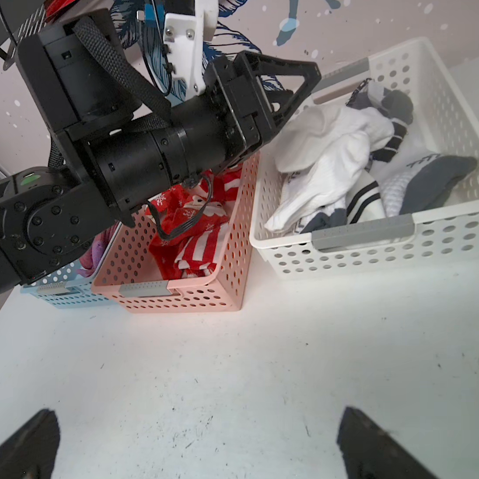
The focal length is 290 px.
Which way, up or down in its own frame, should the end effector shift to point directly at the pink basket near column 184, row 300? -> down
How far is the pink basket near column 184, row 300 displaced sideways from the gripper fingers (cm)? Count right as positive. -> -1.7
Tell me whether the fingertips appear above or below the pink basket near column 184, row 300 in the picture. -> below
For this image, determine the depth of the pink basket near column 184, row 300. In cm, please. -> 38.0
